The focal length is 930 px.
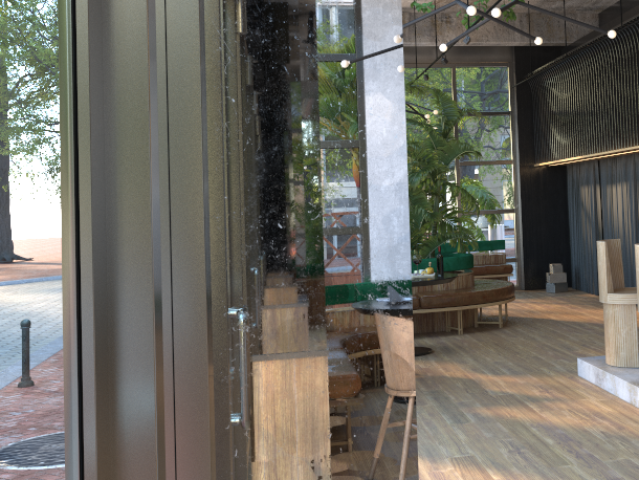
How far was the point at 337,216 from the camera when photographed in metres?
1.82

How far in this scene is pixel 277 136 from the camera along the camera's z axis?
1807 millimetres

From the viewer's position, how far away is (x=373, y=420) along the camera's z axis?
1.83 meters

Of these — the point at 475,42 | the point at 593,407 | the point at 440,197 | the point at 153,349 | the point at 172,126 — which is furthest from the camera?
the point at 475,42

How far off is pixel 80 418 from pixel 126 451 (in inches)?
3.8

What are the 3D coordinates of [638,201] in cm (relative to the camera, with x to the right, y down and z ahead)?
(416, -47, 1175)

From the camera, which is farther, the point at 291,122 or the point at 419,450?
the point at 419,450

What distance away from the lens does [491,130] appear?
15119 millimetres

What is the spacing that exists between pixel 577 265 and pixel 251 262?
1339 centimetres

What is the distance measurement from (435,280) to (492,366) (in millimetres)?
1042

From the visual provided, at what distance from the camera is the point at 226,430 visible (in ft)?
5.97

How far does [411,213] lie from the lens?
36.5 ft

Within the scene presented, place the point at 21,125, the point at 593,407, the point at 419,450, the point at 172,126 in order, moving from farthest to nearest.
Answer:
the point at 593,407, the point at 419,450, the point at 172,126, the point at 21,125

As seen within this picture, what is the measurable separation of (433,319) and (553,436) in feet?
16.6

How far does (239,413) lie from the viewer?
1.82 metres

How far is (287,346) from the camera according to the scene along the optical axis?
1.82 meters

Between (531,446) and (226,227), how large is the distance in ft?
13.7

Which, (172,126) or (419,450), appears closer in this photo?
(172,126)

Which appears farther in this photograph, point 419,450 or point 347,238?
point 419,450

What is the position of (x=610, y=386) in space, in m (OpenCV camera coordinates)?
(2.15, 1.10, 6.81)

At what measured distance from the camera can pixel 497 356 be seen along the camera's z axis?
8782mm

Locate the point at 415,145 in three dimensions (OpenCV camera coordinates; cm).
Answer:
(111, -111, 1089)

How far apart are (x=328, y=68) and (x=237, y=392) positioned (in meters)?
0.63
